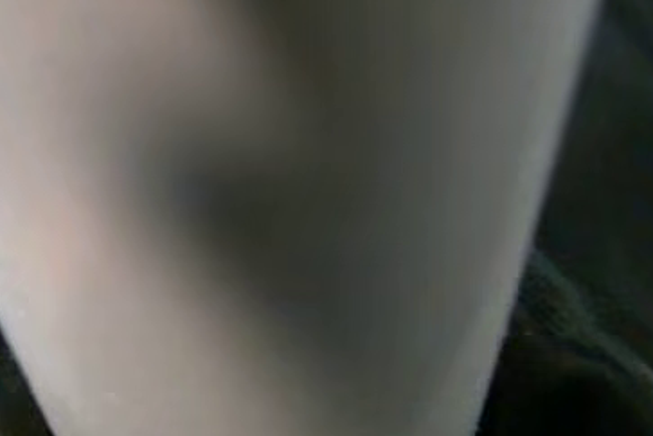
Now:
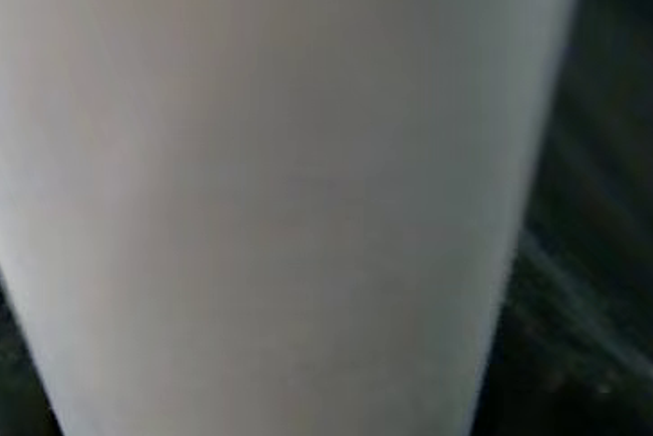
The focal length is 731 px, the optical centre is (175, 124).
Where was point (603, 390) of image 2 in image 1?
on the gripper
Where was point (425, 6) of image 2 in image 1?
out of view
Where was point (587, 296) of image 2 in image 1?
on the gripper
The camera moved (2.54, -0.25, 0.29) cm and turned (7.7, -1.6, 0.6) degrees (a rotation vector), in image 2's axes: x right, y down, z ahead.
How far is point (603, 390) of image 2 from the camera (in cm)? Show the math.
Match in image 1: it moves with the camera, so can't triangulate
Estimated depth ≈ 5.6 cm
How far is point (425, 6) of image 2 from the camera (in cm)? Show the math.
Match in image 1: out of view, so can't triangulate
Estimated depth ≈ 4.7 cm
